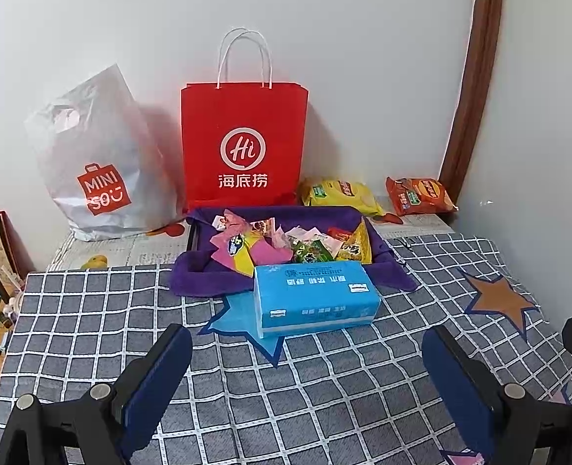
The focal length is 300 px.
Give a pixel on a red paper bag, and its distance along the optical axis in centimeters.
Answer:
(243,143), 54.5 centimeters

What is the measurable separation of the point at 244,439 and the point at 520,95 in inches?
33.06

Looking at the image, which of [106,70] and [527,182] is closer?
[106,70]

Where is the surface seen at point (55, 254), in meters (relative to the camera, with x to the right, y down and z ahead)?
(-0.470, 0.038, 0.483)

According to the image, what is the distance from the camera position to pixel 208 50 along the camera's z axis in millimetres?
513

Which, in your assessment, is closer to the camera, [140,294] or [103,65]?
[140,294]

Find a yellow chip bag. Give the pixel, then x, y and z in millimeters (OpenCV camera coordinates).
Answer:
(340, 194), at (121, -85, 672)

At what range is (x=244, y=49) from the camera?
52.8 centimetres

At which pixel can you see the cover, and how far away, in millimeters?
[313, 420], 274 millimeters

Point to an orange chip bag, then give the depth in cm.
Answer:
[417,197], 71.7 cm

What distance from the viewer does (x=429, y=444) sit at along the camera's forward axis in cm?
24.6

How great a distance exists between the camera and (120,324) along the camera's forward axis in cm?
36.4

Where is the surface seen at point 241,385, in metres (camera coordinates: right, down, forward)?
(-0.053, 0.173, 0.311)

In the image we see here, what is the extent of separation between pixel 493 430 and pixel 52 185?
2.173ft

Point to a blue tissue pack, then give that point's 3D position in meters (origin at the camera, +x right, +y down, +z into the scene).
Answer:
(318, 298), at (0.040, 0.082, 0.367)

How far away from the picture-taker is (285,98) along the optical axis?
506mm

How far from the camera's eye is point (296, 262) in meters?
0.465

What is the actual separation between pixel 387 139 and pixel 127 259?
25.49 inches

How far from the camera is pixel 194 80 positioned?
1.782 ft

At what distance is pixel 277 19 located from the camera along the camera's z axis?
1.644 ft

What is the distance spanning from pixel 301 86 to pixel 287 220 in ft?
0.957

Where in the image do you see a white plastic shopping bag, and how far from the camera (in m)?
[100, 168], 0.456 m

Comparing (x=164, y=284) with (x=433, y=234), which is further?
(x=433, y=234)
